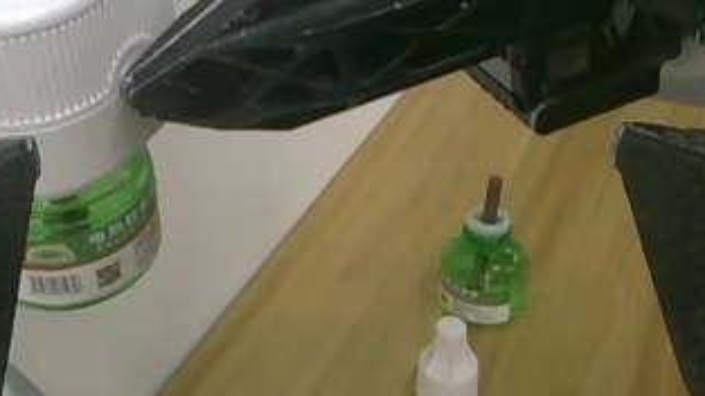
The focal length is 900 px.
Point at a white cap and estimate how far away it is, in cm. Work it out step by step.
Location: (447, 365)
Edges: (417, 365), (476, 365)
Size in the image = 476 - 417 = 59 px
Actual size ~ 2.6 cm
Depth = focal length * actual size / size in the image = 900 * 2.6 / 59 = 39.7 cm
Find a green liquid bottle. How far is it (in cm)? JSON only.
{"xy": [97, 221], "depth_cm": 17.4}
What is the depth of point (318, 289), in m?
0.48
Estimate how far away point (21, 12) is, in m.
0.15
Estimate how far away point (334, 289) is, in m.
0.48
